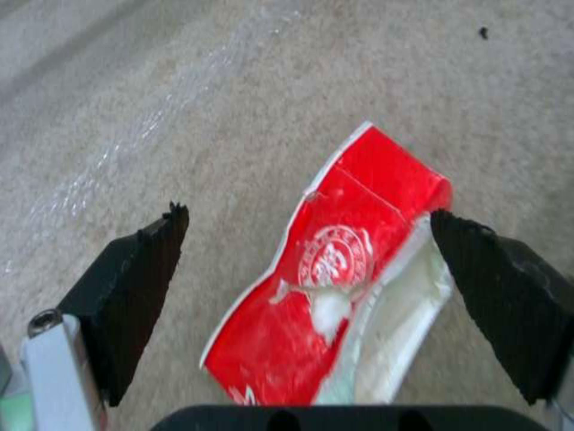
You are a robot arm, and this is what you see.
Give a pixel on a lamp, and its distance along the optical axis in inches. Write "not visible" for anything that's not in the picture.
not visible
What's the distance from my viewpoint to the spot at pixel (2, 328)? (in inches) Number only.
9.4
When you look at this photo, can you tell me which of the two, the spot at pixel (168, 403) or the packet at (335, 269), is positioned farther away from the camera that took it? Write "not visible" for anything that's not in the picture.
spot at pixel (168, 403)
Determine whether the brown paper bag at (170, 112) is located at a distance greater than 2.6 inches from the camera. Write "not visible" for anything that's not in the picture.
not visible
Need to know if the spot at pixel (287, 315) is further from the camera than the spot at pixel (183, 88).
Nope
